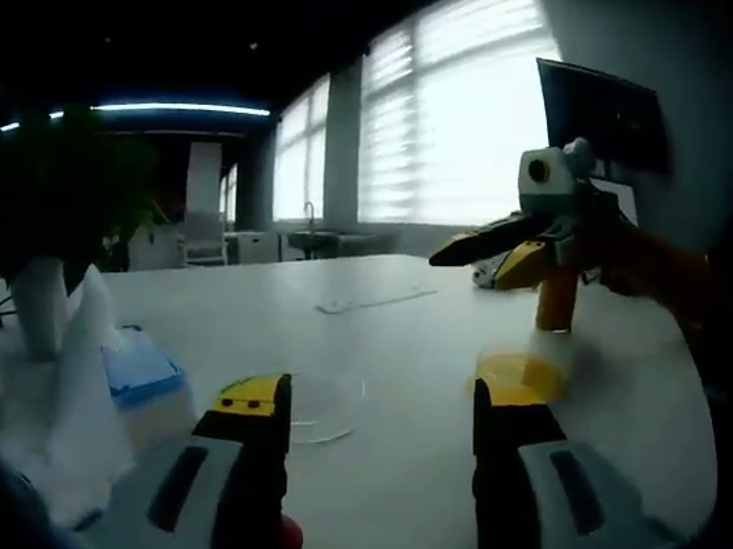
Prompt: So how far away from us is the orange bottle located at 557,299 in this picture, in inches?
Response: approximately 14.4 inches

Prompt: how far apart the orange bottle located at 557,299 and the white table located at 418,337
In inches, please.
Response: approximately 9.2 inches

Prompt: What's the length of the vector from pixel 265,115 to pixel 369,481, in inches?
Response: approximately 189.5 inches

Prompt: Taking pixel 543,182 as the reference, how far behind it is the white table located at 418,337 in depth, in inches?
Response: approximately 7.5 inches

